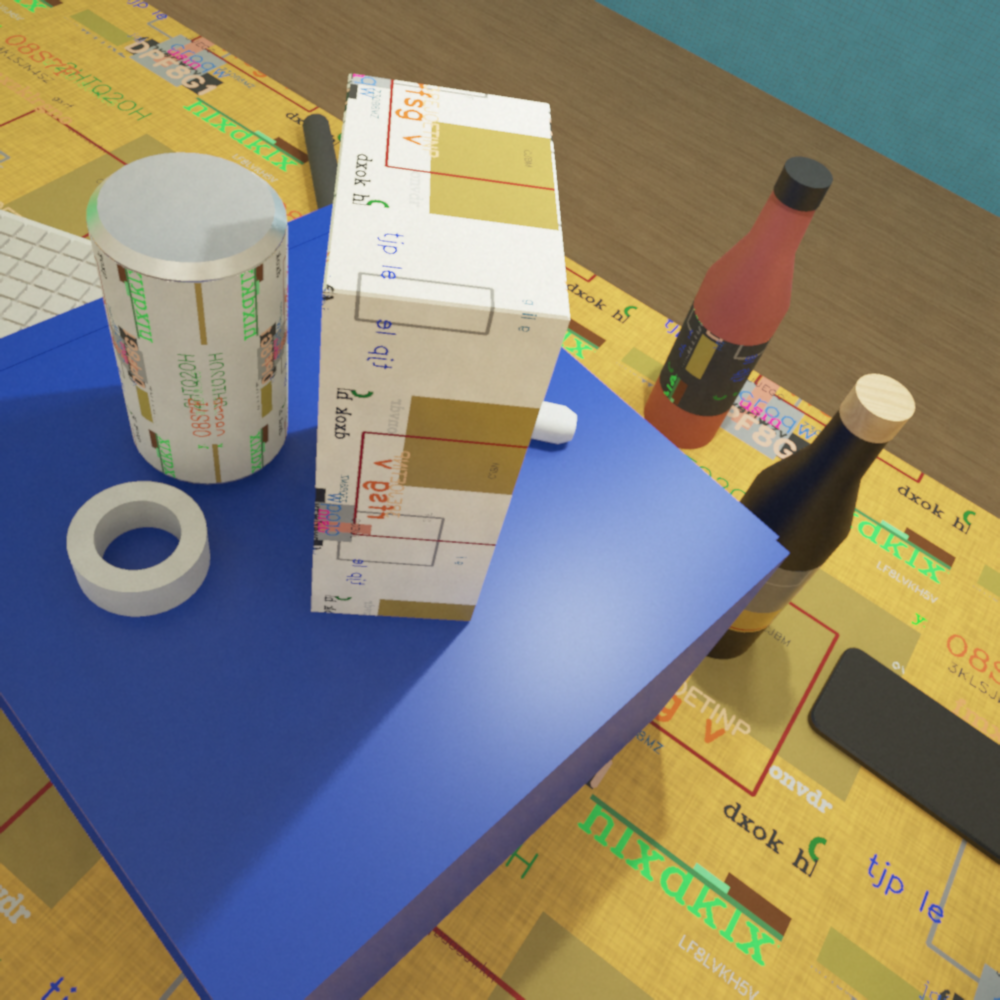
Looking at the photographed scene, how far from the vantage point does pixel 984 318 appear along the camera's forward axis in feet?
7.408

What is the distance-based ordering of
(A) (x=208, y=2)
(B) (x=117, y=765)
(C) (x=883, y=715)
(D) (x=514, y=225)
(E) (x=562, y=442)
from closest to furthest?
(D) (x=514, y=225) → (B) (x=117, y=765) → (E) (x=562, y=442) → (C) (x=883, y=715) → (A) (x=208, y=2)

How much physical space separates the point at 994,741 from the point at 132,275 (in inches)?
23.23

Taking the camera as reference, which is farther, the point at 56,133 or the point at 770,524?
the point at 56,133

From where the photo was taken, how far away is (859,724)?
60.4 cm

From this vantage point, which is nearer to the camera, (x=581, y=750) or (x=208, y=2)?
(x=581, y=750)

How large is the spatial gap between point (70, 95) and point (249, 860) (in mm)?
771

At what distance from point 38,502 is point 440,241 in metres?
0.225

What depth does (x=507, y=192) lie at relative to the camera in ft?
0.898

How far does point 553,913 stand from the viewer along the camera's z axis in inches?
20.15

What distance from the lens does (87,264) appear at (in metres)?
0.701

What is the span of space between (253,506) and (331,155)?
0.519m

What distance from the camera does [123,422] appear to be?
1.351ft

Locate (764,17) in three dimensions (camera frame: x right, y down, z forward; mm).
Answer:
(725, -1323, 2566)

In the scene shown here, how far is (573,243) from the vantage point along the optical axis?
2.141m

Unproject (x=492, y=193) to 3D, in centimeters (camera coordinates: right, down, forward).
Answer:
(-0.2, -8.9, 27.2)

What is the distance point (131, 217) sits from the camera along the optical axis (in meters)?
0.312
